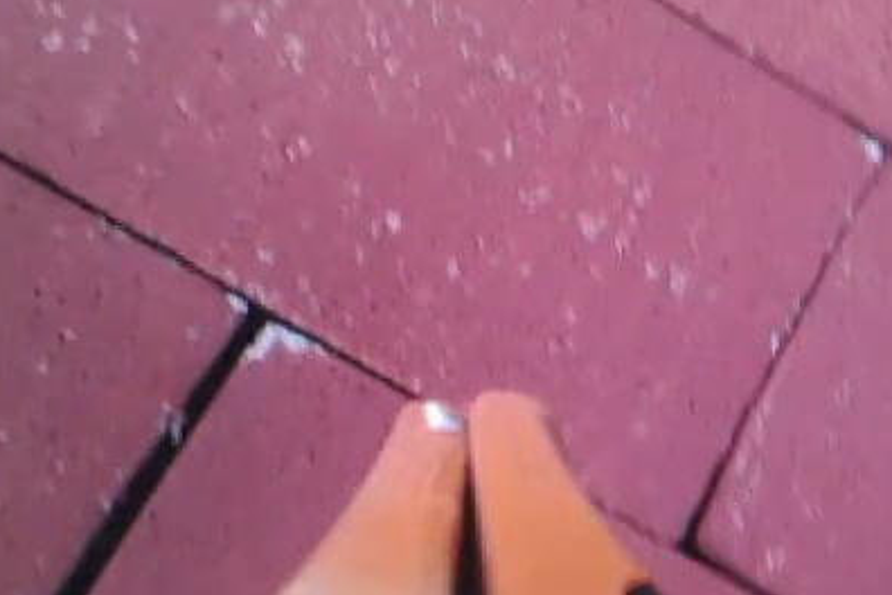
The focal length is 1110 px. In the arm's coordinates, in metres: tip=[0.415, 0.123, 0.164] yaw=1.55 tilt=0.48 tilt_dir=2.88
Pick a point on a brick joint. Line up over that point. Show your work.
Brick joint: at (327, 348)
Spot straight below the gripper: (388, 389)
Error right in the picture ~ -0.014 m
Error up in the picture ~ 0.009 m
Picture right, in the arm's axes = (cos(yaw), sin(yaw)) = (cos(1.55), sin(1.55)) = (0.021, 1.000)
Picture up, in the arm's axes = (-sin(yaw), cos(yaw)) = (-1.000, 0.021)
Move = error right * picture right + error up * picture up = -0.014 * (0.021, 1.000) + 0.009 * (-1.000, 0.021) = (-0.009, -0.014) m
New position = tip + move = (0.415, 0.123) + (-0.009, -0.014) = (0.406, 0.109) m
Length of the move = sqrt((-0.009)**2 + (-0.014)**2) = 0.017 m
Lined up before the move (within 0.02 m)? 0.017 < 0.02, so yes
